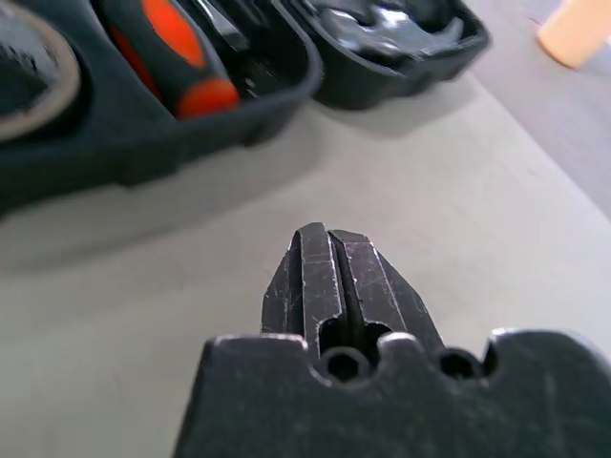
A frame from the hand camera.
Depth reading at pixel (305, 305)? Round it.
3 in or so.

Find which of pixel (367, 271) and pixel (276, 62) lies farther from the camera.
pixel (276, 62)

Estimate how far from the lens pixel (551, 434) is. Round it.
Roughly 2 in.

Please tell me the depth of pixel (68, 74) as seen from the camera. Round it.
4 in, roughly.

Which is nearer to the camera, would you say: pixel (434, 343) or pixel (365, 103)?
Going with pixel (434, 343).

Kindly provide the distance between pixel (367, 271) and pixel (68, 74). Round it.
Estimated: 4 in.

